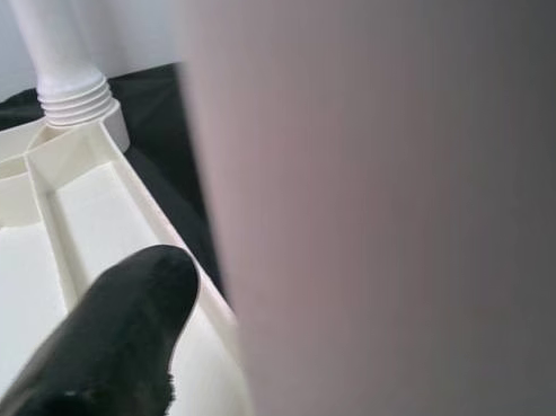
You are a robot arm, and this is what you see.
<question>Let me know the depth of pixel 99,373.
a) 2.3 in b) 1.1 in c) 3.4 in d) 1.6 in</question>
<answer>a</answer>
<question>How far does pixel 125,267 lie from the point of view of this shot?
a) 1.7 in b) 3.3 in c) 0.8 in</question>
<answer>b</answer>
<question>Pixel 155,312 — depth?
a) 1.9 in b) 1.2 in c) 2.9 in d) 0.8 in</question>
<answer>c</answer>
<question>Nearer to camera: pixel 135,139, or pixel 53,175?
a) pixel 53,175 b) pixel 135,139</question>
<answer>a</answer>
<question>From this vantage point, how far off is pixel 100,335?
a) 2.5 in b) 1.2 in c) 0.6 in d) 0.3 in</question>
<answer>a</answer>
<question>Distance of pixel 135,139 relative to pixel 155,312?
a) 43.1 in b) 14.2 in c) 8.2 in d) 24.8 in</question>
<answer>b</answer>
